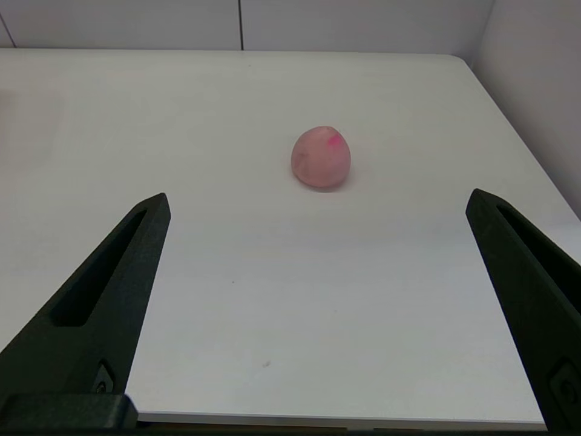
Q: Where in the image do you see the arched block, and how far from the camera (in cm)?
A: No arched block in view, so I can't say.
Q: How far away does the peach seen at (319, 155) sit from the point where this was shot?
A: Approx. 37.3 cm
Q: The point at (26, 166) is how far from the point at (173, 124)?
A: Approx. 16.8 cm
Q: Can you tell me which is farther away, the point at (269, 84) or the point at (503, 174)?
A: The point at (269, 84)
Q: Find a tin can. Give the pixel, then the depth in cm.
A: The camera can't see the tin can from here.
